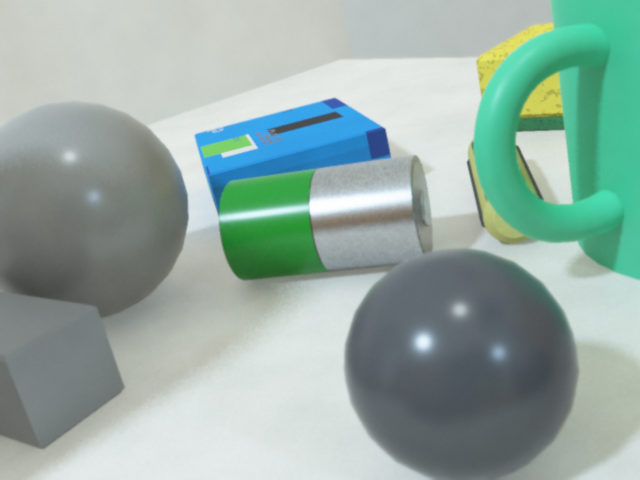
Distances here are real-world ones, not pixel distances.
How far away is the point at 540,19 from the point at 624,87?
2.929 m

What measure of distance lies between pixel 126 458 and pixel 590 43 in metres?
0.144

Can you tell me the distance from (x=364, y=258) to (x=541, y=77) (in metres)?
0.080

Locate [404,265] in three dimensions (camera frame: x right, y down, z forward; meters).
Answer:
(0.015, 0.005, 0.147)

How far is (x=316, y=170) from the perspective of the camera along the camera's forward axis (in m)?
0.250

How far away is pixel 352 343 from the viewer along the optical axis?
144 millimetres

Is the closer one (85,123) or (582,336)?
(582,336)

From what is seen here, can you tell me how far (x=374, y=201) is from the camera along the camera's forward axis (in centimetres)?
23.4

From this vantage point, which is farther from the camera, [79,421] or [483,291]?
[79,421]

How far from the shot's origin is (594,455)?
151mm

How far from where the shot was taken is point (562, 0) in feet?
0.667

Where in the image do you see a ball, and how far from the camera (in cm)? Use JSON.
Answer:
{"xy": [87, 206], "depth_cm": 22.5}

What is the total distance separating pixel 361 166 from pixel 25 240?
0.325 feet

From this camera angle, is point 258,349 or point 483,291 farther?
point 258,349

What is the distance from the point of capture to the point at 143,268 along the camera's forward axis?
24.1 centimetres

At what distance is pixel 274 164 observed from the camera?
1.002 ft

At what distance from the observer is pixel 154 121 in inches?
22.75

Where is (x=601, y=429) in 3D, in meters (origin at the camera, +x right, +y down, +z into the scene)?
(0.055, 0.037, 0.157)
